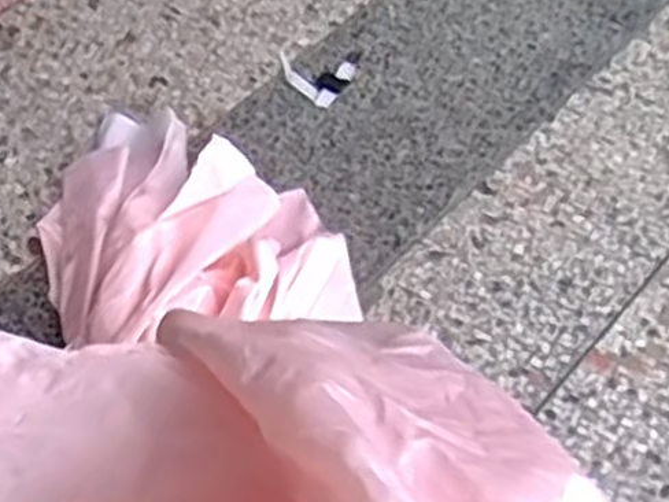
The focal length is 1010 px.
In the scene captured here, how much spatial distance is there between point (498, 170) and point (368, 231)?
16.6cm

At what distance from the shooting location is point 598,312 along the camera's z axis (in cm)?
103.5

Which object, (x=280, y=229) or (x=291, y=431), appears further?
(x=280, y=229)

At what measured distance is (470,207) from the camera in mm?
1084

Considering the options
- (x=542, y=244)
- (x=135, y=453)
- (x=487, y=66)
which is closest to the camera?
(x=135, y=453)

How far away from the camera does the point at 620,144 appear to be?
1155 millimetres

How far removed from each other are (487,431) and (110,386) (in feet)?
0.637

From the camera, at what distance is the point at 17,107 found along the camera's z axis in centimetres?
108.2

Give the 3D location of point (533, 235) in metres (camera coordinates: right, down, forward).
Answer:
(0.207, -0.016, 1.076)

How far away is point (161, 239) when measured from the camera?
0.906m

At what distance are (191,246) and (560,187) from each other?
1.400ft

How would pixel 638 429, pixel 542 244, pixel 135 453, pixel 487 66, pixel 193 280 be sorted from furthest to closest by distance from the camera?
1. pixel 487 66
2. pixel 542 244
3. pixel 638 429
4. pixel 193 280
5. pixel 135 453

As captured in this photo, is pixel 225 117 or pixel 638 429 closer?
pixel 638 429

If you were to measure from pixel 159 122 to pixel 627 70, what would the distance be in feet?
1.814

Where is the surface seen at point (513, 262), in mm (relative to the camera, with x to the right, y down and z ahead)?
(182, 12, 1055)

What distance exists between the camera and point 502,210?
3.567ft

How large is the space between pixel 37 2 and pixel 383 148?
0.441 metres

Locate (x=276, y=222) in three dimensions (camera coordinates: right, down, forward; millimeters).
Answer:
(-59, -28, 1018)

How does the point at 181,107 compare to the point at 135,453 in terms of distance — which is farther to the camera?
the point at 181,107

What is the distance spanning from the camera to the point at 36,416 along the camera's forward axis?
0.473m

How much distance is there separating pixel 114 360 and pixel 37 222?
0.553 meters

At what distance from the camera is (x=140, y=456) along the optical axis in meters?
0.470

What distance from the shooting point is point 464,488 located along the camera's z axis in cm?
33.2
